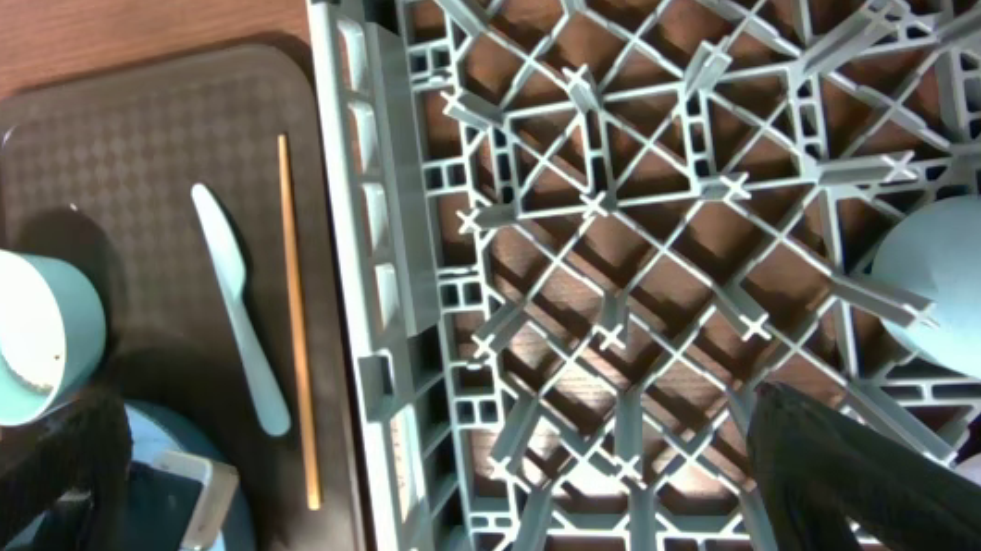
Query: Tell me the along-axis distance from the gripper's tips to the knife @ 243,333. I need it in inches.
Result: roughly 9.8 inches
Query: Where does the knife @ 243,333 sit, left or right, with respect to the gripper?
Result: left
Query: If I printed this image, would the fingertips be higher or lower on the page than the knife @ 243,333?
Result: lower
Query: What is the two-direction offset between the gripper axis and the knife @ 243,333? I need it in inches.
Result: left: 5.2 inches; down: 6.2 inches
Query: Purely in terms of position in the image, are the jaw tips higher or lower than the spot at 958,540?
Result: higher
